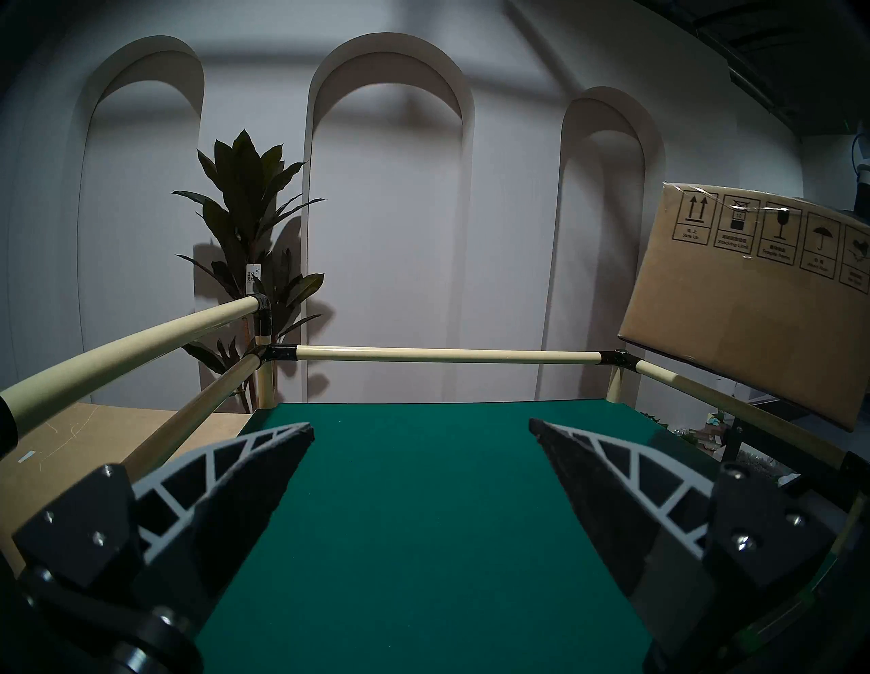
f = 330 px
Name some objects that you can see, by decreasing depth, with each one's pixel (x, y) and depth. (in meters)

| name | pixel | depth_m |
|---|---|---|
| green potted plant | [249, 182] | 1.193 |
| beige pipe railing | [154, 451] | 0.264 |

